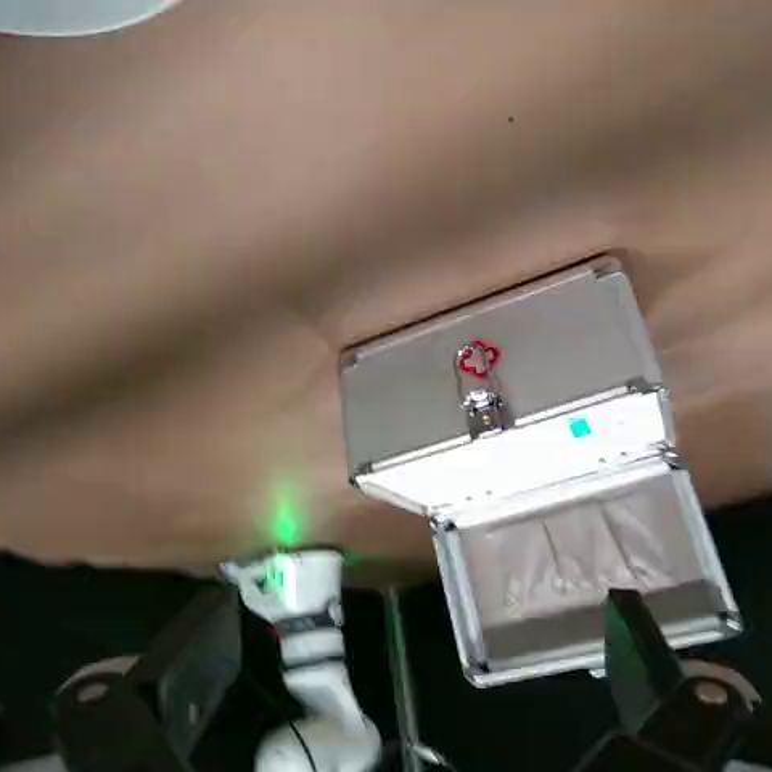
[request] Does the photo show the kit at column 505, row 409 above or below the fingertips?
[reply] Above
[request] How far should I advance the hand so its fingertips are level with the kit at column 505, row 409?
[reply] 30.6 centimeters
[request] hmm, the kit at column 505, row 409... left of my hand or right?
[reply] Right
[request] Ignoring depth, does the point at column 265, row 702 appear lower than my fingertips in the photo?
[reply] Yes
